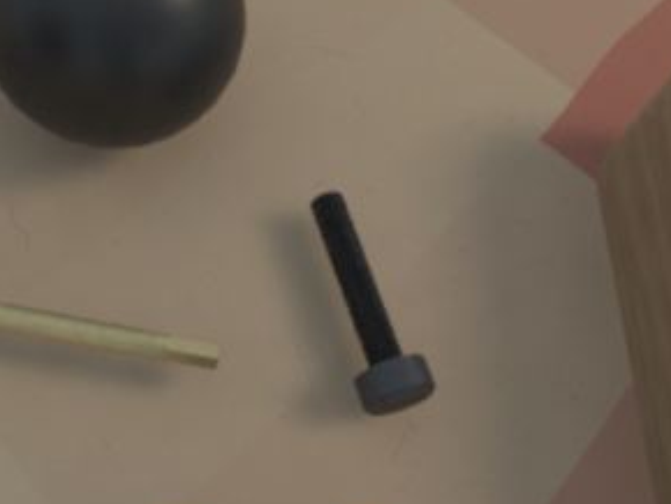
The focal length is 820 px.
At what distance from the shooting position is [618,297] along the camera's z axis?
0.20 meters

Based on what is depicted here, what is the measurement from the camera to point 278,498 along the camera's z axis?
0.16 metres

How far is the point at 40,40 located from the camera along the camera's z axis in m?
0.14

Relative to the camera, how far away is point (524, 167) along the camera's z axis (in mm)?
213

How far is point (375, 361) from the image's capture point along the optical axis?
0.17m

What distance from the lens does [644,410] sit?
18.4 centimetres

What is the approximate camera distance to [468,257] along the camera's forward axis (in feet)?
0.64

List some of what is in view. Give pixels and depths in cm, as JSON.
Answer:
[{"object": "ball", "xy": [109, 12], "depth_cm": 14.3}, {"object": "bolt", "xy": [387, 366], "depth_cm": 16.0}]

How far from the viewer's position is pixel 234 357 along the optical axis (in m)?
0.17
